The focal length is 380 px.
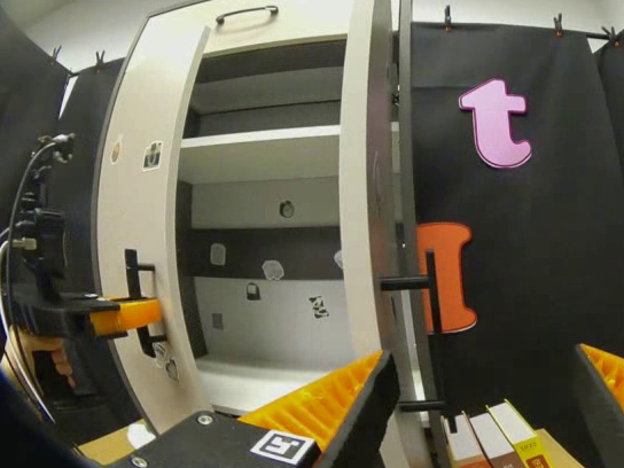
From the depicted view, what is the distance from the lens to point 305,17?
1.722 feet

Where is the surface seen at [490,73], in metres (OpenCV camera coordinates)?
(0.526, -0.575, 0.945)

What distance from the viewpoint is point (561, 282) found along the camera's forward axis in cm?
83.2

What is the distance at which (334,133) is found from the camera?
1.719ft

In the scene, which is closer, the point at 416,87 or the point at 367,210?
the point at 367,210

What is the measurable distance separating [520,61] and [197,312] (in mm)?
1286

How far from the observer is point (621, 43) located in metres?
0.779

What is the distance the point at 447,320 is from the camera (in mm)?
902

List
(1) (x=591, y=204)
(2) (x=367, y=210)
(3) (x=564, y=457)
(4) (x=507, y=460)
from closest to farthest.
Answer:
1. (2) (x=367, y=210)
2. (4) (x=507, y=460)
3. (3) (x=564, y=457)
4. (1) (x=591, y=204)

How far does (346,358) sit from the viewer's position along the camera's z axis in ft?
2.665

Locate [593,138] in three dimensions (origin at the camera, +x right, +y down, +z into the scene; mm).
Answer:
(851, -332, 844)

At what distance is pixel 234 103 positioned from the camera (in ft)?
2.668

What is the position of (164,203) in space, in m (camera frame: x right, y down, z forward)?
(-0.201, -0.035, 0.461)

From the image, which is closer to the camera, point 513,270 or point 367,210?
point 367,210

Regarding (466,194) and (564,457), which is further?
(466,194)

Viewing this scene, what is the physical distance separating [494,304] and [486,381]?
10.09 inches

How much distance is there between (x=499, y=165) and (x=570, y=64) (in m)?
0.549

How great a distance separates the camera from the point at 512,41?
94.5 cm

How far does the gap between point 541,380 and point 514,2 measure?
2.239m

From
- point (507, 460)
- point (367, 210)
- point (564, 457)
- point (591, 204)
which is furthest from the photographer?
point (591, 204)

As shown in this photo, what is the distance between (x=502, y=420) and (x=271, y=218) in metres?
0.671

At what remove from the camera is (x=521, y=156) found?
0.898 m

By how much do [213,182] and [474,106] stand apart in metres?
0.771
